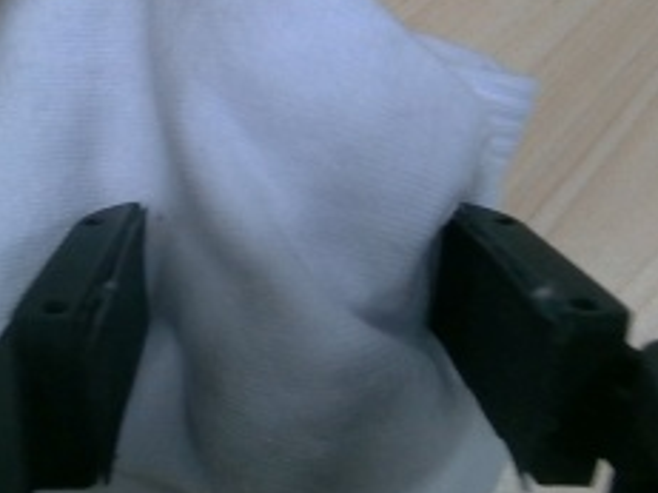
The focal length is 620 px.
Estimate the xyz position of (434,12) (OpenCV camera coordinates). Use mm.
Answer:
(22, -49, 132)

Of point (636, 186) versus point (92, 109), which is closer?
point (92, 109)

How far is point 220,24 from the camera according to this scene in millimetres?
93

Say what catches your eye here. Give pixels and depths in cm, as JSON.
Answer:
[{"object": "bunched sock", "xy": [243, 223], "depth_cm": 8.9}]

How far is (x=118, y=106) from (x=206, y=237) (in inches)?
0.99

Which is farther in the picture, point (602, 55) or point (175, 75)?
point (602, 55)

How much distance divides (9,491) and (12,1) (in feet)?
0.283

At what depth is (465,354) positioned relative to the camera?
0.293 ft

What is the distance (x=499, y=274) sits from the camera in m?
0.080

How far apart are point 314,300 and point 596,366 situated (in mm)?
36

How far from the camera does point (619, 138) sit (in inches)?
5.58

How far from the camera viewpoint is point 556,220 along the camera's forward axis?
136 millimetres

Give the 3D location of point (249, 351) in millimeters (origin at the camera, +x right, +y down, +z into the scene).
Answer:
(-12, 15, 89)

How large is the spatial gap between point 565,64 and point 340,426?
0.095 metres

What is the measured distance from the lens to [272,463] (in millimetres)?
90

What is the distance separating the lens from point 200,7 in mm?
93

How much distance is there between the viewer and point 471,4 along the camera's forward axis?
13.5 cm

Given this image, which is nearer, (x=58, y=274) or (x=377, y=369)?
(x=58, y=274)
